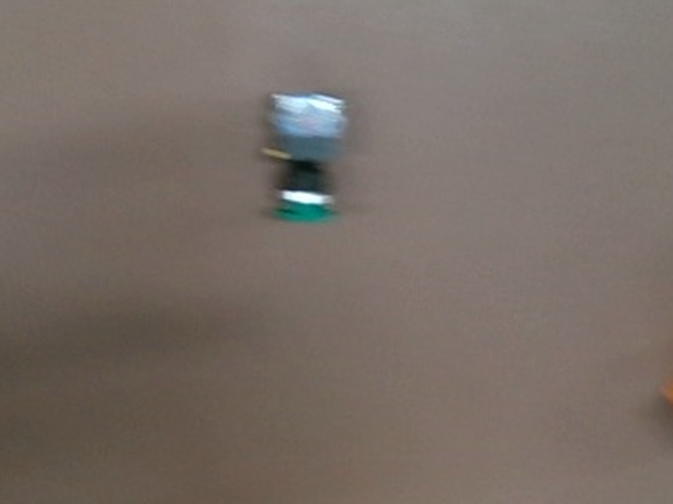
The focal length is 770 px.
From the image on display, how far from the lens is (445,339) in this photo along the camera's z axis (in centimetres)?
55.7

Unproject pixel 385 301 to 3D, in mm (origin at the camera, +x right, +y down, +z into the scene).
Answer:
(33, 36, 547)

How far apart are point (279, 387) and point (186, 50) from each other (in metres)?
0.239

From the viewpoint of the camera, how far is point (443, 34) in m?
0.505

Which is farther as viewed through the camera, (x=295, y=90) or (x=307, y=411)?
(x=307, y=411)

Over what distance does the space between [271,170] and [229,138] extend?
34 mm

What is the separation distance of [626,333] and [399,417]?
172mm

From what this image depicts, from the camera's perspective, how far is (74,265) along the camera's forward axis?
1.728 ft

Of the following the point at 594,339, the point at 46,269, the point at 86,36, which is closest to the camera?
the point at 86,36

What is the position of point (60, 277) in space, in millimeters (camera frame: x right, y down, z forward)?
(-193, 18, 528)

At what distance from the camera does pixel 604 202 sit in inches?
21.20

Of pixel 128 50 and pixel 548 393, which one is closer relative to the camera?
pixel 128 50

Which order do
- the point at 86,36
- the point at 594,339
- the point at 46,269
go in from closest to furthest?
the point at 86,36 → the point at 46,269 → the point at 594,339

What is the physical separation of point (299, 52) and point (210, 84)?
0.197 feet

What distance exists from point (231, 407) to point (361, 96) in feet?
0.779

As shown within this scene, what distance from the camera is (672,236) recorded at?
54.7cm

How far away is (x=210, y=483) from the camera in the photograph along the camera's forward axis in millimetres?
575

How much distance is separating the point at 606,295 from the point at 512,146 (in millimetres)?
128

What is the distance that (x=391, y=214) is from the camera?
53.2 centimetres

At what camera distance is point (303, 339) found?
0.550m

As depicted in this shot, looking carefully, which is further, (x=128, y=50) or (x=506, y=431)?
(x=506, y=431)

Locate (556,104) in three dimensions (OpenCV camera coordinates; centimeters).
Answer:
(14.0, -9.3, 52.1)

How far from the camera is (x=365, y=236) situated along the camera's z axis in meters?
0.534
